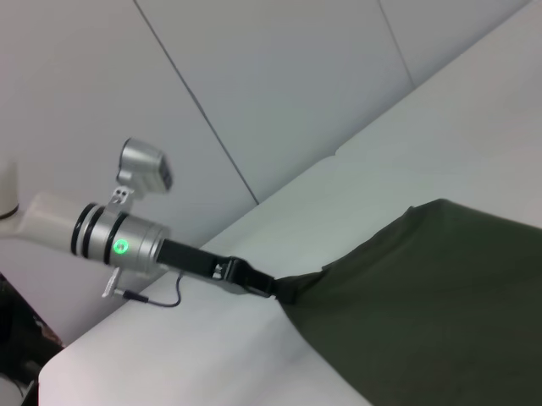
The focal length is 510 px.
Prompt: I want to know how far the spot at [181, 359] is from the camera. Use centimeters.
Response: about 60.4 cm

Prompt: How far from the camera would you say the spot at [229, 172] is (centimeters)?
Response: about 87.3 cm

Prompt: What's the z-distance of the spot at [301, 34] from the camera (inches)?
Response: about 34.1 in

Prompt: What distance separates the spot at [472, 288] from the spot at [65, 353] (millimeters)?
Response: about 607 mm

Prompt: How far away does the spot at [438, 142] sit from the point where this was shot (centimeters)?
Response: about 73.0 cm

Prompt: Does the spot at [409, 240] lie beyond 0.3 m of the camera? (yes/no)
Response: yes

